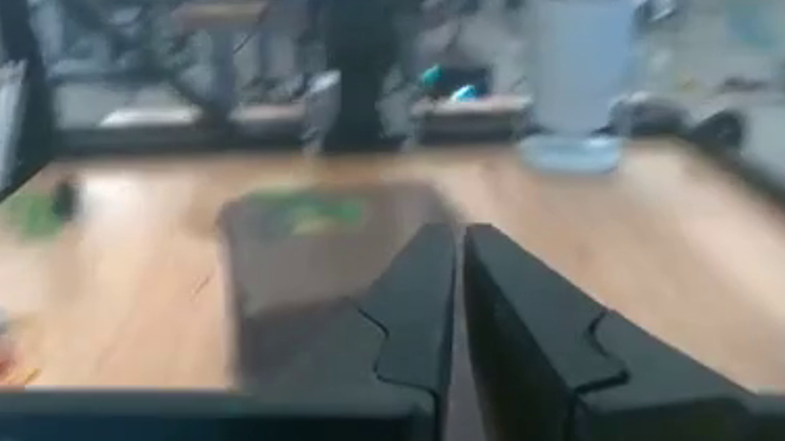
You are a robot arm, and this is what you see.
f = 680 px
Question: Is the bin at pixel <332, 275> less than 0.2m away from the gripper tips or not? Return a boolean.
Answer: False

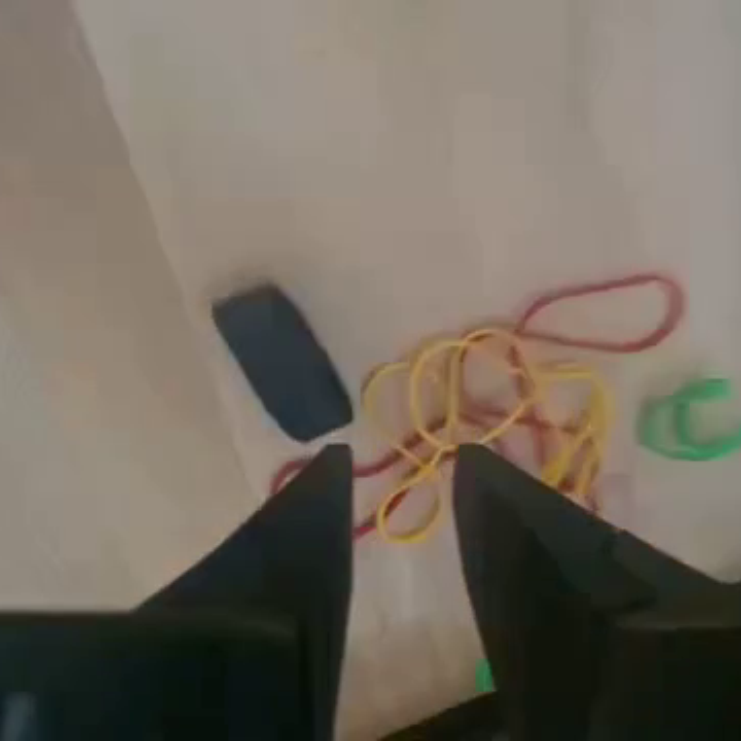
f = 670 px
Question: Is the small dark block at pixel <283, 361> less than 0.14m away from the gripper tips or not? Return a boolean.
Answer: True

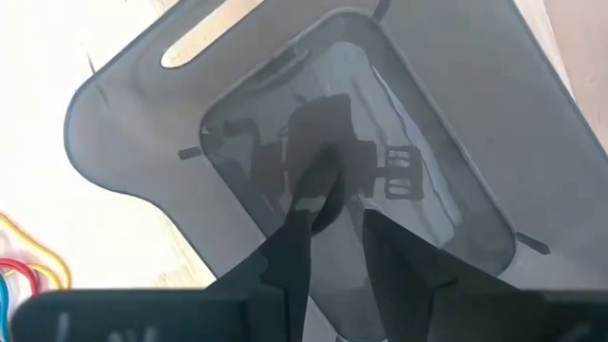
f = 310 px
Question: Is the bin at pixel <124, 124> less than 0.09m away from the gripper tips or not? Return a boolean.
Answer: False

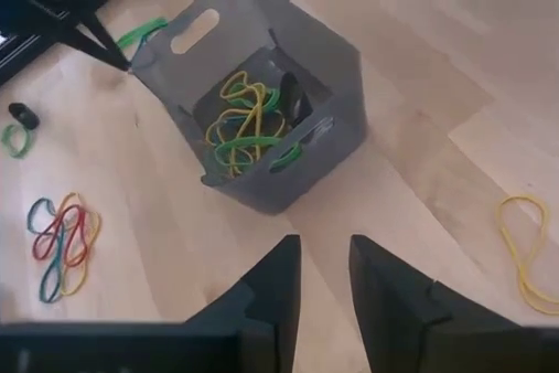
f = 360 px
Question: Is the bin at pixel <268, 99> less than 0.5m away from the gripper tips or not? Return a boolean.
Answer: True

